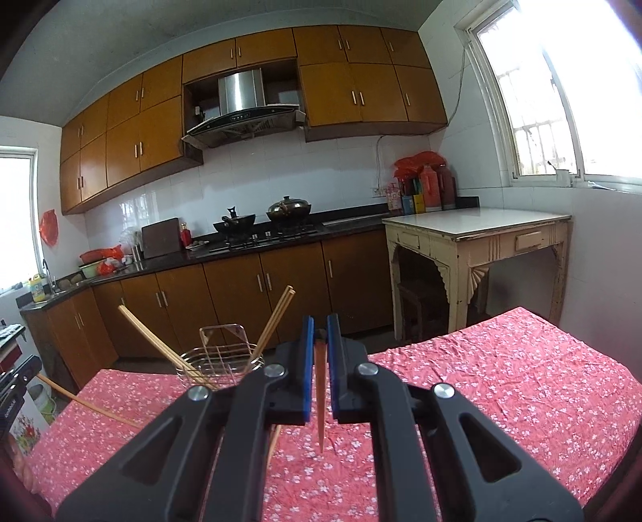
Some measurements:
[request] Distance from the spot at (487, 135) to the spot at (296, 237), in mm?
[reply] 1421 mm
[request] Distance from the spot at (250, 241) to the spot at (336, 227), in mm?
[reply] 558 mm
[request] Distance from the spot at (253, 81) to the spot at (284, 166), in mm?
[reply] 737 mm
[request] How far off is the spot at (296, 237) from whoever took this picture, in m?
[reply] 1.447 m
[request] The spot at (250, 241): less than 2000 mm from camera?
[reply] yes
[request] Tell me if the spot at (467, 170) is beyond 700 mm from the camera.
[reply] yes
